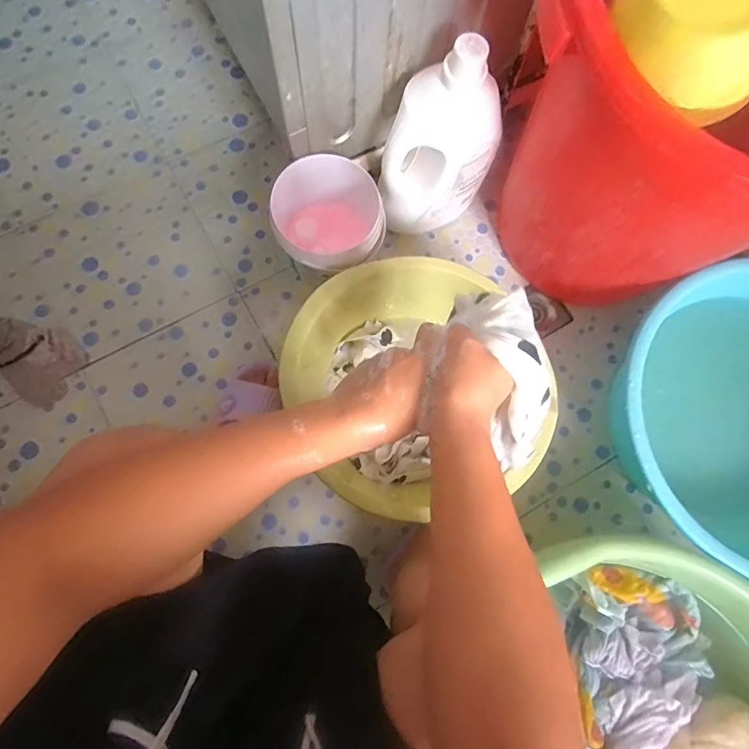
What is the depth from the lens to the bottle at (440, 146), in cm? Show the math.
Opposite edges: (478, 33), (412, 234)
Physical span across the view ≈ 33.4 cm
Span in pixels = √((478 − 412)² + (234 − 33)²) = 212 px
Focal length ≈ 450 px
Distance from the camera = focal length × physical span ÷ span in pixels = 450 × 33.4 ÷ 212 = 70.9 cm
